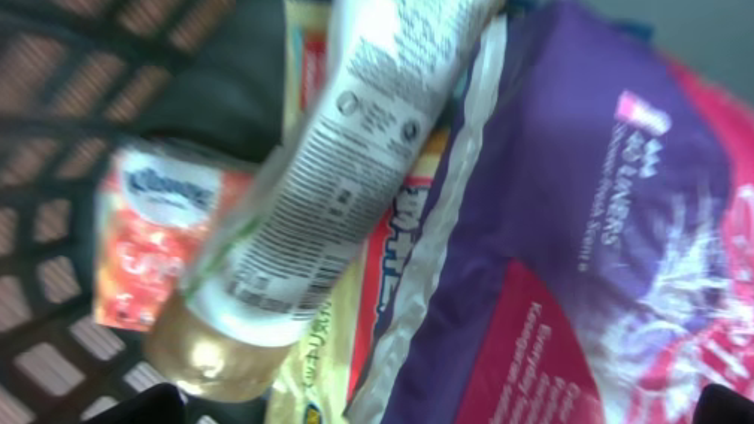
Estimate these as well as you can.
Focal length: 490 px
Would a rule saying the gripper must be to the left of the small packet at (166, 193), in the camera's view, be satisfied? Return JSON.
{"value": "no"}

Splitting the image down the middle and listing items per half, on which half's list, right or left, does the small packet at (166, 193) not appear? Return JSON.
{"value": "right"}

